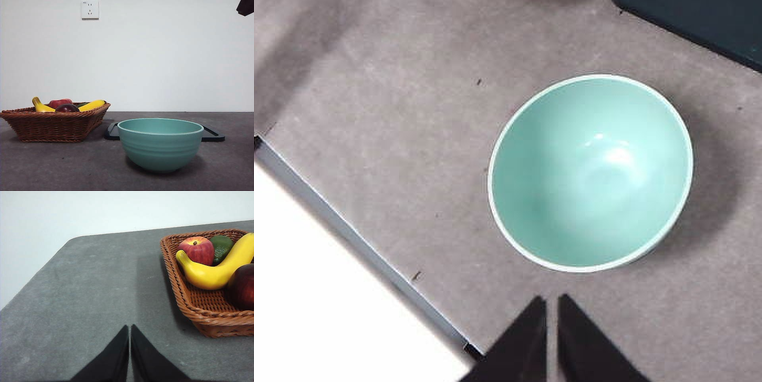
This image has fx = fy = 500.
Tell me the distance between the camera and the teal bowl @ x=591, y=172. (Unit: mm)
336 millimeters.
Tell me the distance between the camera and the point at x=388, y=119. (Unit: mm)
426 millimeters.
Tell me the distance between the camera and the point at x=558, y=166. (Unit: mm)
340 millimeters.
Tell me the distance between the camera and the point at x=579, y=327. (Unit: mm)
101 millimeters.
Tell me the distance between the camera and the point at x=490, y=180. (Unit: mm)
315 millimeters.
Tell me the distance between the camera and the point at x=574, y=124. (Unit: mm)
331 millimeters.
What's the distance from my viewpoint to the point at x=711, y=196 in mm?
302 millimeters.
